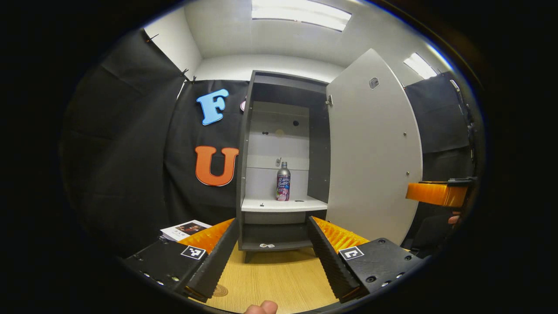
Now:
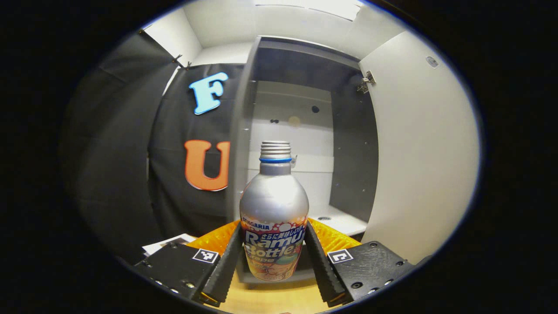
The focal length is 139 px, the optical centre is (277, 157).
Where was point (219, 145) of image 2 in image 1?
[223, 150]
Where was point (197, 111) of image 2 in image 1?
[204, 122]
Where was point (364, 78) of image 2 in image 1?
[326, 101]
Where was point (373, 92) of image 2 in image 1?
[330, 112]
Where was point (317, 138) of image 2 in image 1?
[296, 145]
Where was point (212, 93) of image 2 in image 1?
[216, 107]
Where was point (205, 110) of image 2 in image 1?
[211, 122]
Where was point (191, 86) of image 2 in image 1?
[198, 100]
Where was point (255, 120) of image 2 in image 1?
[251, 132]
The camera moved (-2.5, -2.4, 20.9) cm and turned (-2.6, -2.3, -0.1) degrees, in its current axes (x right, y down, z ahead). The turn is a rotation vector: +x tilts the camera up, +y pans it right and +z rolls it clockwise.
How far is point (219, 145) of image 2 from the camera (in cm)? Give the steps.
In image 1: (223, 150)
Lens distortion: small
Corrected for the turn = (223, 150) rotated by (2.6, 2.3, 0.1) degrees = (229, 144)
Parallax in x = 229 - 219 = 10 px
Pixels from centre = 229 - 277 = -48 px
Depth = (focal length × move right - pixels from centre × move ahead) / parallax = (139 × (-2.5) - (-48) × 20.9) / 10 = (-347.5 - (-1003.2)) / 10 = 655.7 / 10 = 65.6 cm
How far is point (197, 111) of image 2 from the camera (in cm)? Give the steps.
In image 1: (204, 122)
Lens distortion: too large to triangulate
Estimated depth ≈ 66.8 cm
